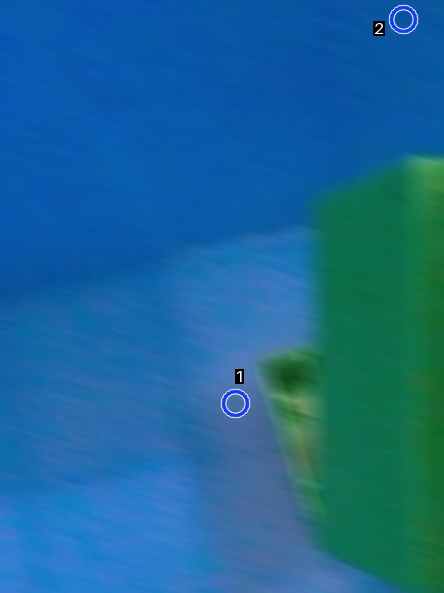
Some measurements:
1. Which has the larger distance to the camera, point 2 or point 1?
Point 1
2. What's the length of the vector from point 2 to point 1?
About 8.6 centimetres
